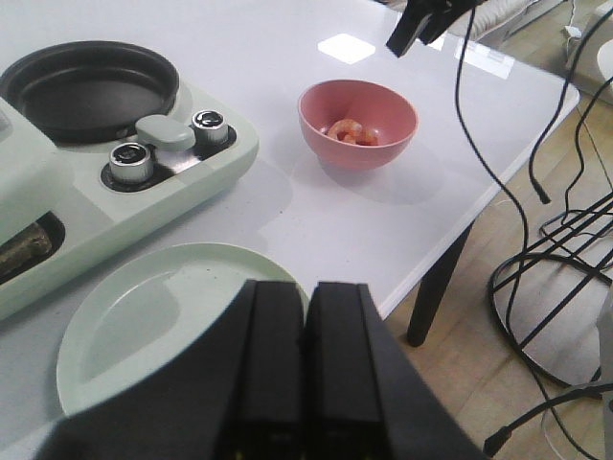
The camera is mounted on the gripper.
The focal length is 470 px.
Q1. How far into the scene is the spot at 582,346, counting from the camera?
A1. ~135.8 centimetres

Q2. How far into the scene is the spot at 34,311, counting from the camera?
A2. ~36.9 centimetres

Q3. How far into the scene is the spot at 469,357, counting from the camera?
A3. ~129.8 centimetres

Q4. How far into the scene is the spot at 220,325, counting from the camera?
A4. ~9.2 centimetres

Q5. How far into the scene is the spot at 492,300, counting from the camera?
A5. ~141.1 centimetres

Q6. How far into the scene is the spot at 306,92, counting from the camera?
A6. ~53.2 centimetres

